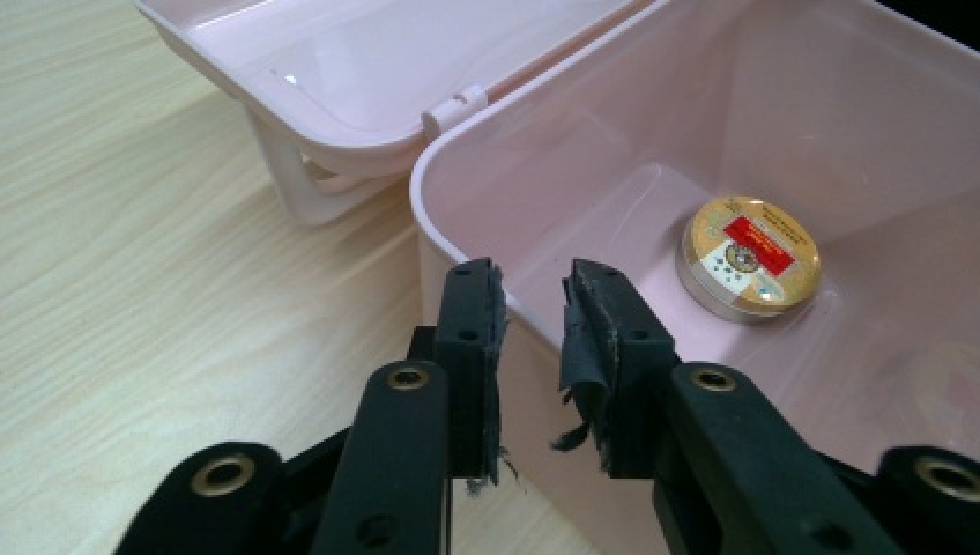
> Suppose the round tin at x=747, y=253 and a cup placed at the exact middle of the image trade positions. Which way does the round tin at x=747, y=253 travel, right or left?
Left.
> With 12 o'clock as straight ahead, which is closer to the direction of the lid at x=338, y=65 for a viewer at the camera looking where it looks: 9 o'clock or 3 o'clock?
9 o'clock.
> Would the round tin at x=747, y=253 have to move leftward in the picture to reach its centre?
Yes.
